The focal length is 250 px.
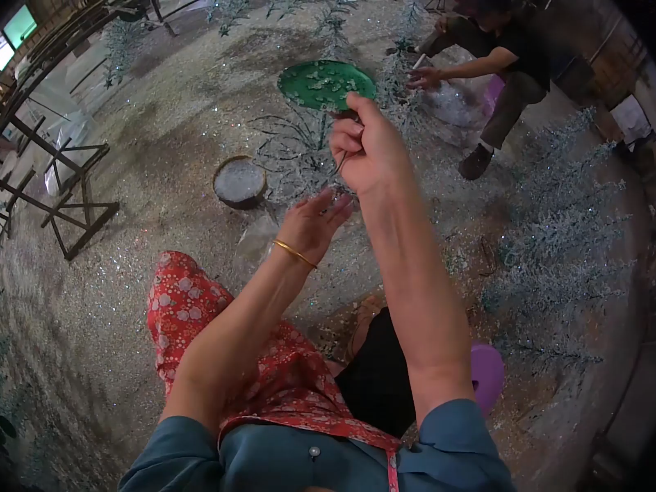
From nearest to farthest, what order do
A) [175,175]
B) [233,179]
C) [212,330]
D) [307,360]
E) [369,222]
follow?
1. [369,222]
2. [212,330]
3. [307,360]
4. [233,179]
5. [175,175]

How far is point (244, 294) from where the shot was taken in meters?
0.280

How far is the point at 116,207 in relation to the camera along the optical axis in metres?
0.771

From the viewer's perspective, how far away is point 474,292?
0.790 meters

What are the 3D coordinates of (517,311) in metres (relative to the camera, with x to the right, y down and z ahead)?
(0.600, 0.203, 0.607)

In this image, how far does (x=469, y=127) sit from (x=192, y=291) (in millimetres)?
1272

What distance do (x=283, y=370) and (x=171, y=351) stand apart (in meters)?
0.185

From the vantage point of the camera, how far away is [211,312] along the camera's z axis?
0.346 m

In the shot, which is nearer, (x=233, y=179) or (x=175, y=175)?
(x=233, y=179)

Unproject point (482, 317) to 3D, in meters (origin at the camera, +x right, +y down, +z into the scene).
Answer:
(0.571, 0.260, 0.770)

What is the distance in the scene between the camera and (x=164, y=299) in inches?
12.17

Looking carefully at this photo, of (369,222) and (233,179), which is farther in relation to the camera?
(233,179)

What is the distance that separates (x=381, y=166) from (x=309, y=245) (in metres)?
0.138

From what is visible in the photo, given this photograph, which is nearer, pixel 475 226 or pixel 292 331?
pixel 292 331

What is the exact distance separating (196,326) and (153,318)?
7.6 centimetres

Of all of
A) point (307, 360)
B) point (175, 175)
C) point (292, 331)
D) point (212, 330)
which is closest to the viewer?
point (212, 330)

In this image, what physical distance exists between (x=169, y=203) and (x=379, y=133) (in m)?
0.884

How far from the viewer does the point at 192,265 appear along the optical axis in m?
0.357

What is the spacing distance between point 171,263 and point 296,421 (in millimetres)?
284

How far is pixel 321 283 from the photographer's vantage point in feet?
2.565

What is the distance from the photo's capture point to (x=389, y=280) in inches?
9.65

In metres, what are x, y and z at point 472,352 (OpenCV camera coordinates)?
(0.360, 0.261, 0.505)

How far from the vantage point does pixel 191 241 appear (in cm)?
78.2
